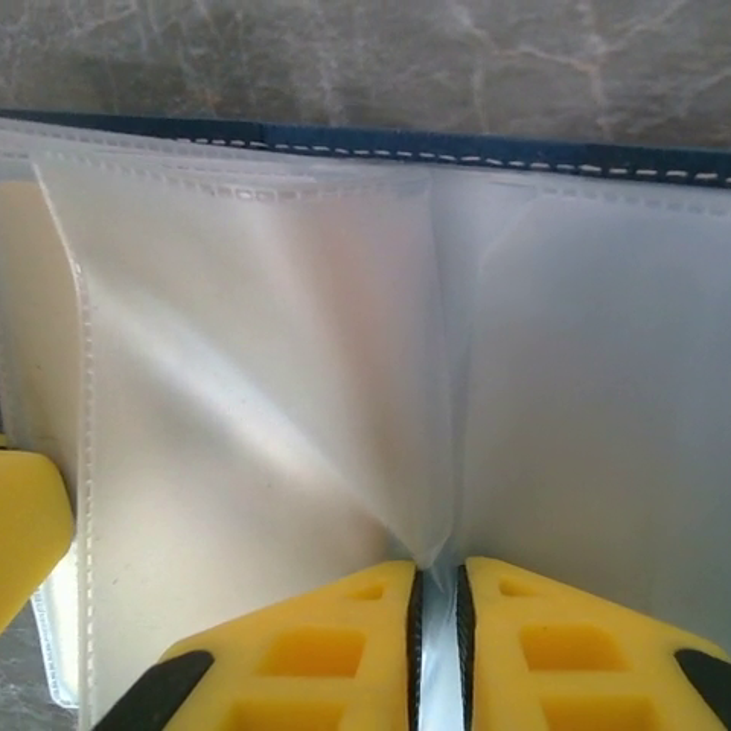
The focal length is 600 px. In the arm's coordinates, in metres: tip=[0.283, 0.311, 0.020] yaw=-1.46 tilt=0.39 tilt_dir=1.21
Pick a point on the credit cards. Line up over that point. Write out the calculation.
Credit cards: at (19, 290)
Spot straight below the gripper: (445, 582)
Error right in the image ≈ -0.074 m
Error up in the image ≈ 0.044 m
Image right, in the arm's axes = (cos(yaw), sin(yaw)) = (cos(-1.46), sin(-1.46)) = (0.111, -0.994)
Image up, in the arm's axes = (-sin(yaw), cos(yaw)) = (0.994, 0.111)
Move = error right × image right + error up × image up = -0.074 × (0.111, -0.994) + 0.044 × (0.994, 0.111) = (0.036, 0.078) m
Target = tip + move = (0.283, 0.311) + (0.036, 0.078) = (0.319, 0.389) m
Distance to move = √(0.036² + 0.078²) = 0.086 m
Lined up before the move (within 0.02 m)? 0.086 ≥ 0.02, so no
